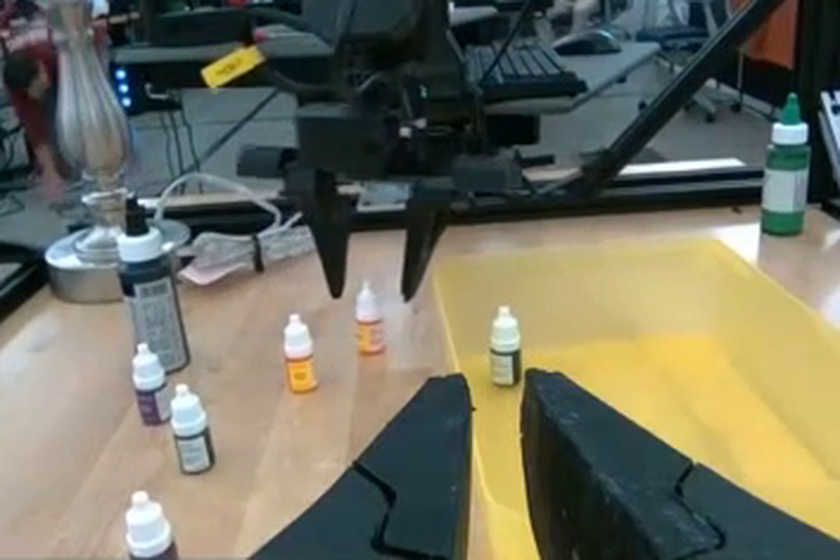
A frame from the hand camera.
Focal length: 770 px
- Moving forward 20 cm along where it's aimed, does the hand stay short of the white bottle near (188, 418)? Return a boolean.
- true
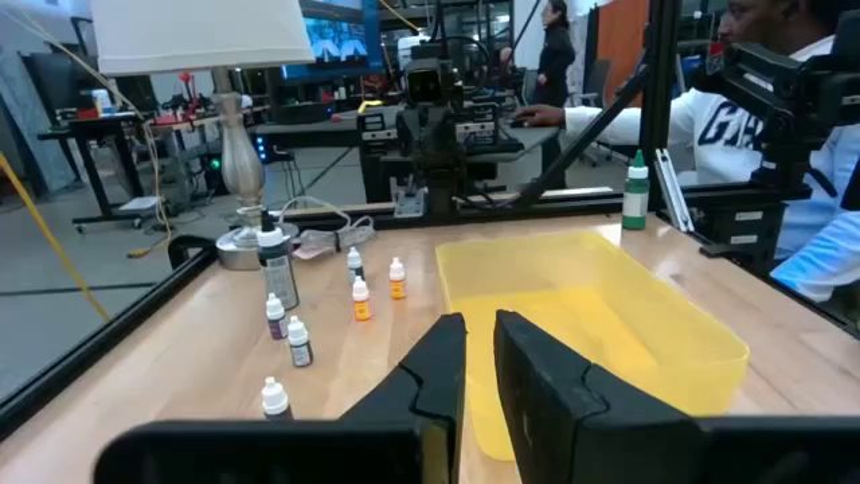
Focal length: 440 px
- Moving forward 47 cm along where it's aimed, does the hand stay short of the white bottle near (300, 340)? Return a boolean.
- false
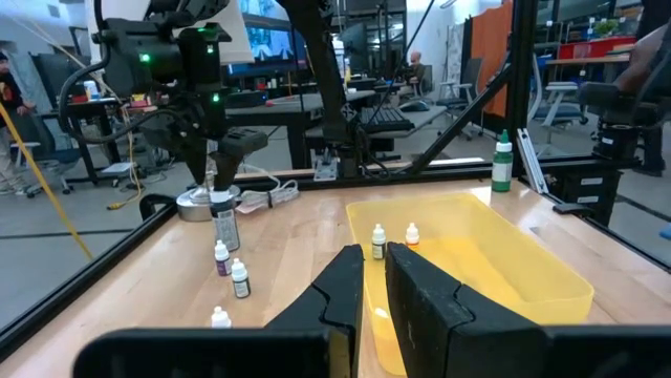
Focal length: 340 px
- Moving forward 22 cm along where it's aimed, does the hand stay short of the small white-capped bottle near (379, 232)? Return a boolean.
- true
